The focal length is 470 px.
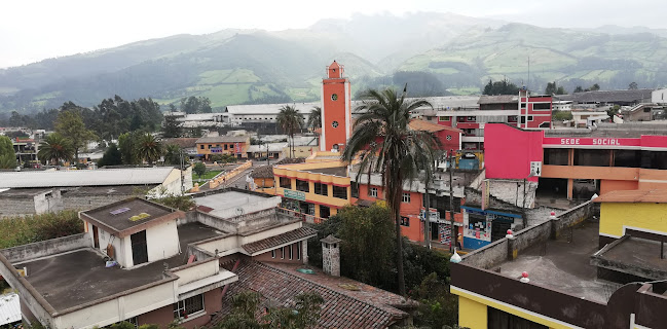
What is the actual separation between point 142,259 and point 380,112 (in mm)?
11105

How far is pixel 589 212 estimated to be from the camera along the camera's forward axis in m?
15.7

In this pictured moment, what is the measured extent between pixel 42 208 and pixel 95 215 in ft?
70.7

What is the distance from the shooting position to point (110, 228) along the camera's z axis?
16.3m

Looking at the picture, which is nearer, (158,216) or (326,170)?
(158,216)

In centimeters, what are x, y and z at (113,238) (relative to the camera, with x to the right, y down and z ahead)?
(-797, 266, 1691)

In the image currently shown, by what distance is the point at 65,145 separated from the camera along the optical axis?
6016 centimetres

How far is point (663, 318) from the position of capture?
25.7 ft

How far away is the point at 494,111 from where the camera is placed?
2687 inches

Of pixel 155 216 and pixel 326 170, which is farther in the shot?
pixel 326 170

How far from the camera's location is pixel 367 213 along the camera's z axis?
22828 mm

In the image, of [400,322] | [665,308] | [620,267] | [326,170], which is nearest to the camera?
[665,308]

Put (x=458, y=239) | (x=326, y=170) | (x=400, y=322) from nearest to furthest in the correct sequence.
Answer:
(x=400, y=322)
(x=458, y=239)
(x=326, y=170)

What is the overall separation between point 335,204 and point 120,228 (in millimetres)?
21751

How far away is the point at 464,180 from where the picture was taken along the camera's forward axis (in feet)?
111

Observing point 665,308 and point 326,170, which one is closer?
point 665,308

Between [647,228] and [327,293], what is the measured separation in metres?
9.17

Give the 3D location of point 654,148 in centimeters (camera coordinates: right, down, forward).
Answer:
(2004, -100, 2916)

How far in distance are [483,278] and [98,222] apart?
13948mm

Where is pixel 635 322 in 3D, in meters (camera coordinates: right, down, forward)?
(5.30, 2.77, 8.19)

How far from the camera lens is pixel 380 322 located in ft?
43.9

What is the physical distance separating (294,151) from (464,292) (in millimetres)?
69935

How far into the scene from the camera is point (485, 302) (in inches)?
408
